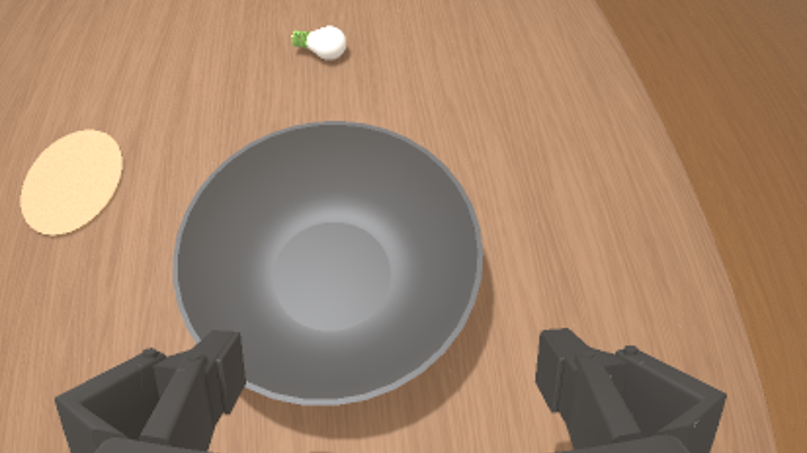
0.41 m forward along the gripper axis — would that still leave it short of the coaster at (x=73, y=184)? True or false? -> false
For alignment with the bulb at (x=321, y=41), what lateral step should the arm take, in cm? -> left: 5.4
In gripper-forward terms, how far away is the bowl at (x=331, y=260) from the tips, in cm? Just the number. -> 13.8
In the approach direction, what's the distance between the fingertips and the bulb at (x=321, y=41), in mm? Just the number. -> 236
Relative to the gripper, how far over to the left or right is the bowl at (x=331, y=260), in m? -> left: 0.036
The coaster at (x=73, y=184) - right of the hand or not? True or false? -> false
